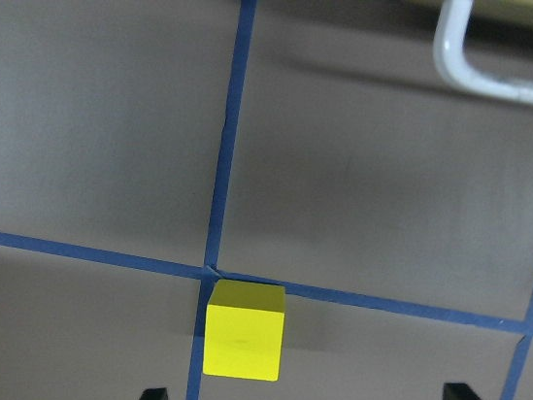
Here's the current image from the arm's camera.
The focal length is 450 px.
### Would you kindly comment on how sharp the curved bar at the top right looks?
It looks soft and slightly out of focus.

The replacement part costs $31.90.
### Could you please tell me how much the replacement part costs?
$31.90

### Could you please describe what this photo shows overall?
A plain grey surface is divided by crossing lines of blue, with a bright yellow block resting near one of the crossings. A pale, curved bar reaches in at the top right, and small dark shapes show at the bottom edge.

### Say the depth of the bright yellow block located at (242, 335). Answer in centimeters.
29.4 cm.

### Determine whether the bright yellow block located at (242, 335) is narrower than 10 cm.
Yes.

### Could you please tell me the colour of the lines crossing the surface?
Blue

